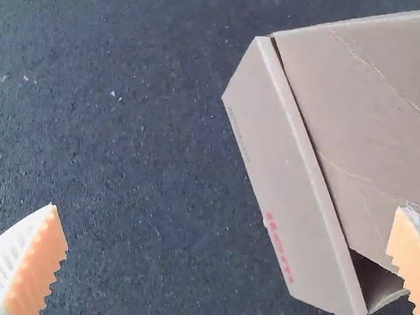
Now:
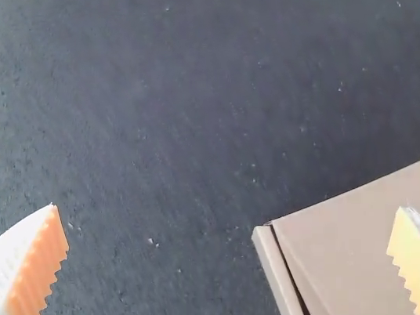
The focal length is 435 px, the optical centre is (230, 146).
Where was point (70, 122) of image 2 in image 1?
out of view
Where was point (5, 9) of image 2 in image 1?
out of view
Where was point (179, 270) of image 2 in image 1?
[141, 126]
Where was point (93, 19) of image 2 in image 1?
out of view
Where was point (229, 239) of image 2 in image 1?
[199, 95]
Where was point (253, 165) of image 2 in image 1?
[226, 26]
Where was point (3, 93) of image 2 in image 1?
out of view
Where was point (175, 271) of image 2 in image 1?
[137, 127]
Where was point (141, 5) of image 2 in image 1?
out of view
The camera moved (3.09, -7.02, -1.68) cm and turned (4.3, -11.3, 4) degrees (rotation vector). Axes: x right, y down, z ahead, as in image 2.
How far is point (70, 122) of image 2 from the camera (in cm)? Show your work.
Match in image 1: out of view, so can't triangulate
Depth by eye ~ 29.8 cm
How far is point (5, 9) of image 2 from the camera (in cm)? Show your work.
Match in image 1: out of view, so can't triangulate
Depth by eye ~ 33.7 cm
